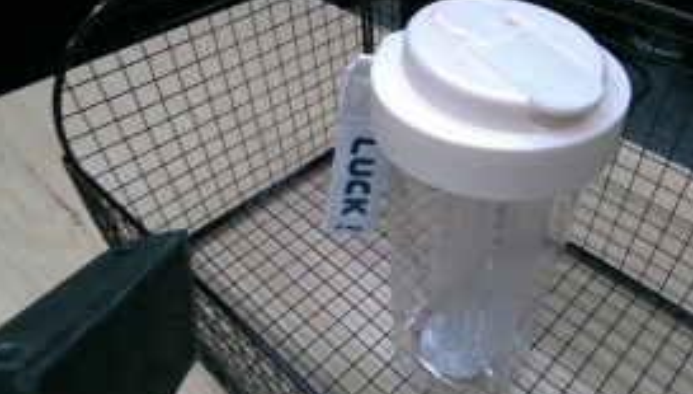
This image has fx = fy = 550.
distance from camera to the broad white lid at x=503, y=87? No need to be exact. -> 153 millimetres
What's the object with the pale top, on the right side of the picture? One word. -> Cup
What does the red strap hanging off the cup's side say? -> The strap is white; it says "LUCK!"
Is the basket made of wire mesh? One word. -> Yes
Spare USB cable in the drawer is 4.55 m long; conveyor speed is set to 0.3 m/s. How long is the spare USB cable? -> The spare USB cable is 4.55 m long.
